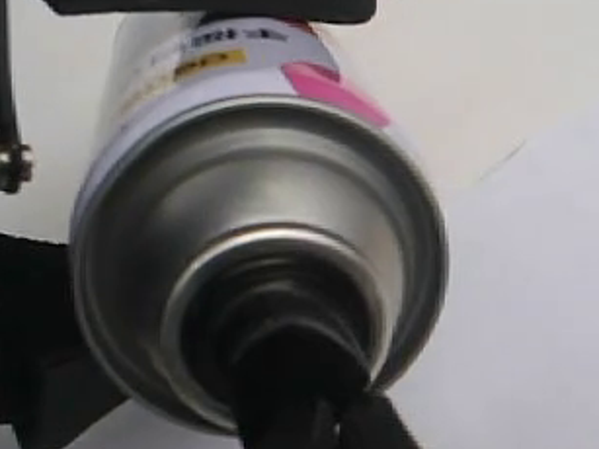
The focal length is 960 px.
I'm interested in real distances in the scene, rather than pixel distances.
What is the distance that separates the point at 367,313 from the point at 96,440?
161 millimetres

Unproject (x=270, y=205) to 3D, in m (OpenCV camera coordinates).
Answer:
(-0.004, -0.003, 0.132)

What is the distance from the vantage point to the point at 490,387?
244 mm

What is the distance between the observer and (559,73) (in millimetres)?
301

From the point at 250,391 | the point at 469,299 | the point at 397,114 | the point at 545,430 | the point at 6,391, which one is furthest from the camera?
the point at 397,114

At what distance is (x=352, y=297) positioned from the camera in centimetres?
13.3

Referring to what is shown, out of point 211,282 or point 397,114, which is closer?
point 211,282

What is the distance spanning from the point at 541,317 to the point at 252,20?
4.97 inches

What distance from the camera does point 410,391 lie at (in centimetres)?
25.0

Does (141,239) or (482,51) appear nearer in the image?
(141,239)

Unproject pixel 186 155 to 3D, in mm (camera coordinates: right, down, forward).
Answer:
(-16, -9, 133)

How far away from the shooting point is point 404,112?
1.023 ft

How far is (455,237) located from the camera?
27.5 cm

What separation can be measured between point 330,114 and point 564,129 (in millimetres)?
168

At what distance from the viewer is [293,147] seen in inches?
5.31

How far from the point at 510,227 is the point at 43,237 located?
6.31 inches

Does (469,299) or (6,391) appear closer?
(6,391)

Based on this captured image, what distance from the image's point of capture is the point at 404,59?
326mm

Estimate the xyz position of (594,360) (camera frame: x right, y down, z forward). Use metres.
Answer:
(0.074, 0.034, 0.240)

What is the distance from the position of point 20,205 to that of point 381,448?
0.271 metres

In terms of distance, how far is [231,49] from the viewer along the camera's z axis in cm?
15.2

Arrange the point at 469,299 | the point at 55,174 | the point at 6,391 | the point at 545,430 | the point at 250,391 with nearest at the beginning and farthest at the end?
the point at 250,391
the point at 6,391
the point at 545,430
the point at 469,299
the point at 55,174

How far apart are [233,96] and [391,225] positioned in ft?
0.097
